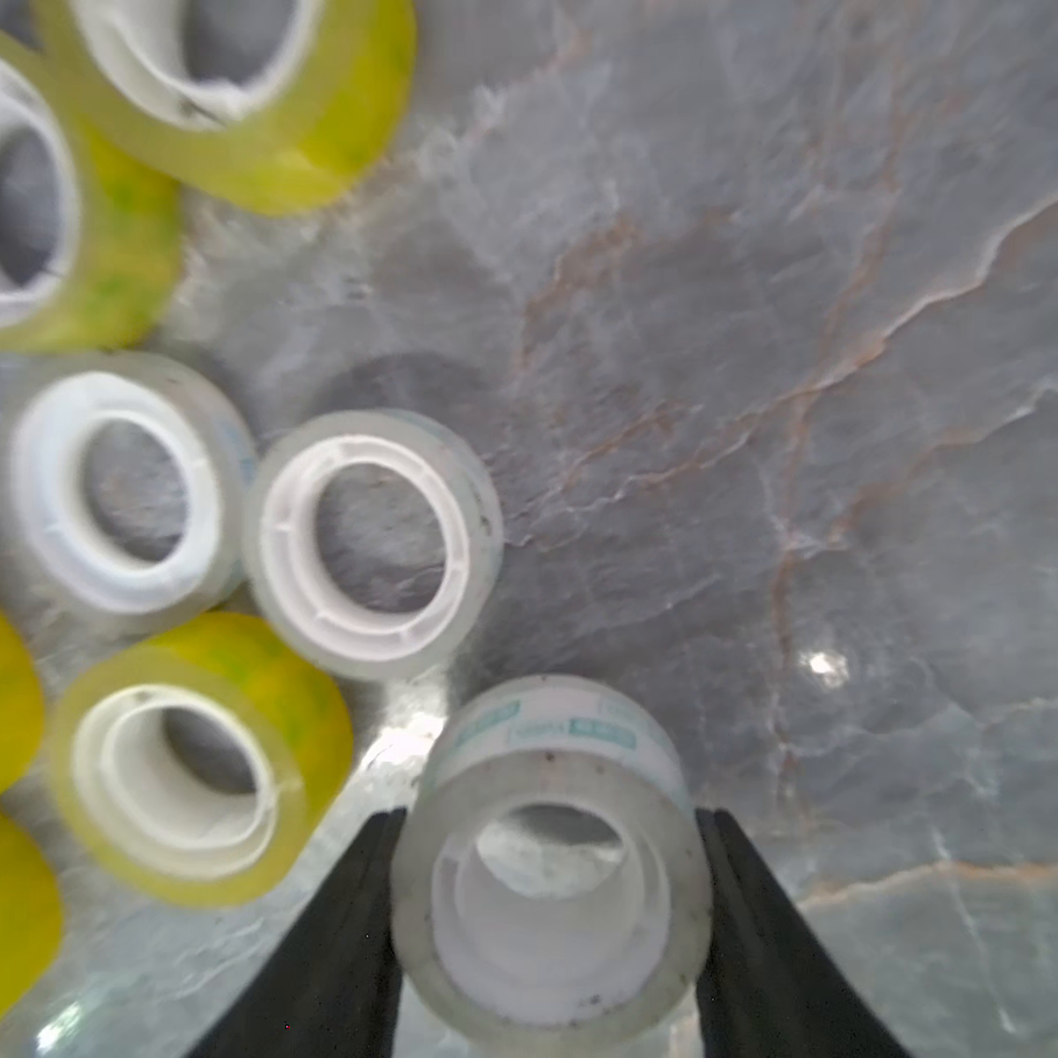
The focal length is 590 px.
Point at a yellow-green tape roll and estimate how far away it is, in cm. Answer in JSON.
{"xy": [198, 843], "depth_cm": 11.1}
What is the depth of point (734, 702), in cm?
10.8
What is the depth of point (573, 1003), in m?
0.079
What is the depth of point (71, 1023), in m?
0.139
